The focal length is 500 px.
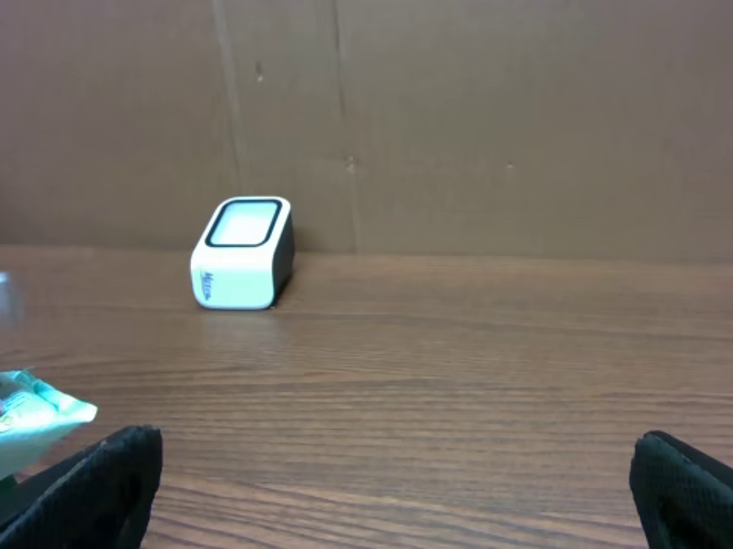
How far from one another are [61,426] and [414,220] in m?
0.459

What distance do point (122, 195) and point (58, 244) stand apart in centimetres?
15.1

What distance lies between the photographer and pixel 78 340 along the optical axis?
0.506 m

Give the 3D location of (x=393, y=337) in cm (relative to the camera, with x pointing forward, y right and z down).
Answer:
(47.0, 2.6, 6.0)

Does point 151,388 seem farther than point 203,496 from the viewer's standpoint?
Yes

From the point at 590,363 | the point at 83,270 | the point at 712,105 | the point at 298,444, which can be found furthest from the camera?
the point at 83,270

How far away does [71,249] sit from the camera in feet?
2.452

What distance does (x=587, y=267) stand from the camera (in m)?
0.574

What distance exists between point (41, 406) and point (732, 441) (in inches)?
16.27

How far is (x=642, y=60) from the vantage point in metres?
0.491

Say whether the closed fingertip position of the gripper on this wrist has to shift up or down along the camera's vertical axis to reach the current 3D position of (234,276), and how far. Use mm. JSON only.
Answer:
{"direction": "up", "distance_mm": 32}

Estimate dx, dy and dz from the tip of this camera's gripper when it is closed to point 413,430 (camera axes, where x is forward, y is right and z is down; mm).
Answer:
(261, 28, 78)

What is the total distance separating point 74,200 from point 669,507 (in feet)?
2.688

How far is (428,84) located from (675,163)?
0.289m

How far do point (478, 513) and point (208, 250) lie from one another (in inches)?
14.64

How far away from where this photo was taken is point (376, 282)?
22.78 inches

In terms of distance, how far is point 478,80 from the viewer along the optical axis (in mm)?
538

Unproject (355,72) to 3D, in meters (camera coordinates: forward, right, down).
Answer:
(0.566, -0.012, -0.231)

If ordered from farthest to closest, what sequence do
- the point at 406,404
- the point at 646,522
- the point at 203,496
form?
the point at 406,404
the point at 203,496
the point at 646,522

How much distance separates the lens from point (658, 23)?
0.475 m

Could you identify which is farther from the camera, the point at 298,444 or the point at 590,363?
the point at 590,363

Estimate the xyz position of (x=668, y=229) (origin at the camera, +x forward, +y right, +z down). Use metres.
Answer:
(0.555, 0.353, -0.053)

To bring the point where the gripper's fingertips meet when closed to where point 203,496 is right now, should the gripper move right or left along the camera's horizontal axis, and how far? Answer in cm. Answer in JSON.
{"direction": "left", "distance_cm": 10.8}

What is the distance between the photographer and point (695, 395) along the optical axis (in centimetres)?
36.3

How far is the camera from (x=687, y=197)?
53.6 cm

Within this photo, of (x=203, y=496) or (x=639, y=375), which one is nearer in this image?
(x=203, y=496)

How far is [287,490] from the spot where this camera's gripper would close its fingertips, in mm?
250
